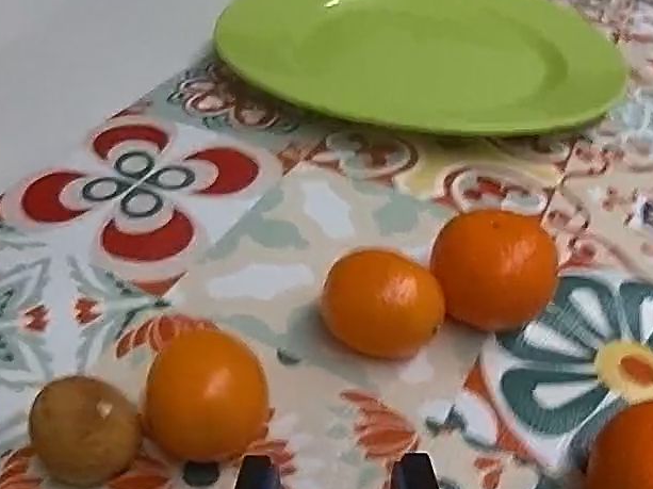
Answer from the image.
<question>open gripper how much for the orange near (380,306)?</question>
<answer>Just about 34mm.</answer>
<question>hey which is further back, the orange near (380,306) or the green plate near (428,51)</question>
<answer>I think the green plate.</answer>
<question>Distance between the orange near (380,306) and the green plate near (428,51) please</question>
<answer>It's about 213mm.</answer>
